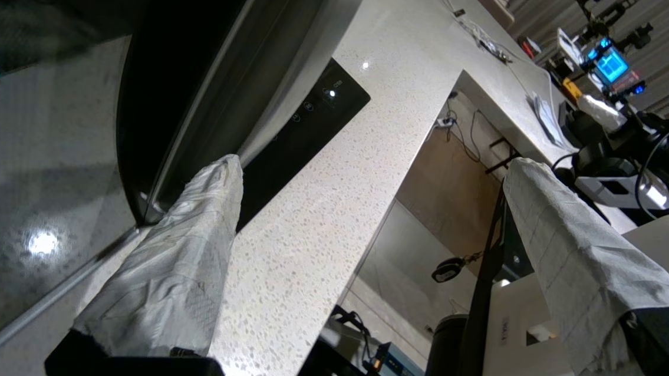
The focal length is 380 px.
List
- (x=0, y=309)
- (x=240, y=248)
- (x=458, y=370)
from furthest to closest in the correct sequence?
(x=458, y=370), (x=240, y=248), (x=0, y=309)

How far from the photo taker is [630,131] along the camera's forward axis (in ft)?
1.784

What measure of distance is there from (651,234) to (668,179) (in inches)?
10.20

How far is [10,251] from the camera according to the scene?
213 millimetres

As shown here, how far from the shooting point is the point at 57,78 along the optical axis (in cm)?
27.6

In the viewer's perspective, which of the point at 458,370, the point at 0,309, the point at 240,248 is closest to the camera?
the point at 0,309

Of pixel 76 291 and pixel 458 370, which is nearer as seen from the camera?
pixel 76 291

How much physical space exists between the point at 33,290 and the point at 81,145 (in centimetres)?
10.0

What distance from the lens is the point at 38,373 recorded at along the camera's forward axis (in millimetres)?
195

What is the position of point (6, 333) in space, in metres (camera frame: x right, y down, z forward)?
(-0.167, 0.074, 0.197)

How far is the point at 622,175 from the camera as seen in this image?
55.8cm

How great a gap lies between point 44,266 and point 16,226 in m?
0.028

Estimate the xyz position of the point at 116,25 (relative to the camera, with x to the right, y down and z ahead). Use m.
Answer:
(-0.185, -0.138, 0.326)

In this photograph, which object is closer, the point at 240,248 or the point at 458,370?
the point at 240,248

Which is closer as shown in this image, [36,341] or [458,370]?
[36,341]

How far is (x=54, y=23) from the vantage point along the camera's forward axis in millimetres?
294

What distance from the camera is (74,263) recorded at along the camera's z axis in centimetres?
22.8

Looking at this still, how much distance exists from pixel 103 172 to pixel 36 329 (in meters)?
0.104

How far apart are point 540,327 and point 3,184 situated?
0.487 m

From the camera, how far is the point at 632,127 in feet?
1.782

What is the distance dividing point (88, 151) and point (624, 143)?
2.148 feet

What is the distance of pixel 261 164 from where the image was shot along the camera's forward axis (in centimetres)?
33.5

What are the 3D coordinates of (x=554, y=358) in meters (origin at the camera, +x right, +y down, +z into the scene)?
(0.216, 0.167, 0.372)
